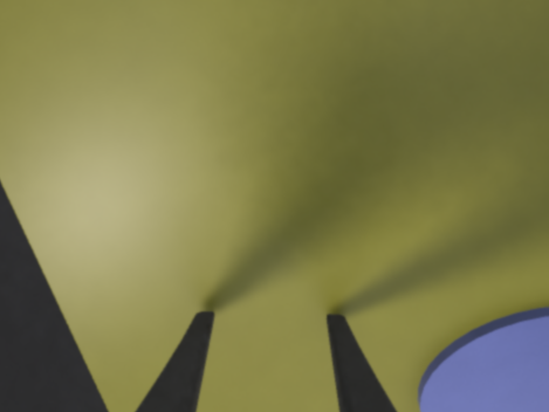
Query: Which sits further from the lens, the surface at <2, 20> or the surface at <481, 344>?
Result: Ranking the surface at <481, 344> and the surface at <2, 20> by depth, the farther comes out as the surface at <481, 344>.
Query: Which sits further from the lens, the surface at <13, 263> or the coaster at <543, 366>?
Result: Ranking the coaster at <543, 366> and the surface at <13, 263> by depth, the farther comes out as the surface at <13, 263>.
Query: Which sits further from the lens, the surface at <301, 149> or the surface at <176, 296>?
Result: Ranking the surface at <176, 296> and the surface at <301, 149> by depth, the farther comes out as the surface at <176, 296>.
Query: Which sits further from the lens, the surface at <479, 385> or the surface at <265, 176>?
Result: Ranking the surface at <265, 176> and the surface at <479, 385> by depth, the farther comes out as the surface at <479, 385>.
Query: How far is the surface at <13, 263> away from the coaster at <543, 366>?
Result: distance from the surface at <13, 263> to the coaster at <543, 366> is roughly 0.639 metres
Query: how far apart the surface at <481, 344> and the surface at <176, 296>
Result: A string stretched from the surface at <481, 344> to the surface at <176, 296> would measure 0.112 metres.
